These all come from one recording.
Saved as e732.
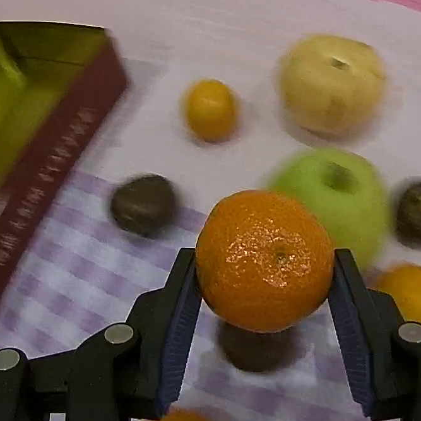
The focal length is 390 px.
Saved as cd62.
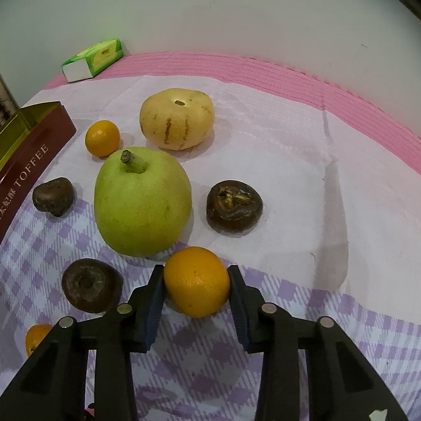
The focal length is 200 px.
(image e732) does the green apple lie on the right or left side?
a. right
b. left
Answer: a
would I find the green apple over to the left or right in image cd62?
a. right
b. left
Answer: b
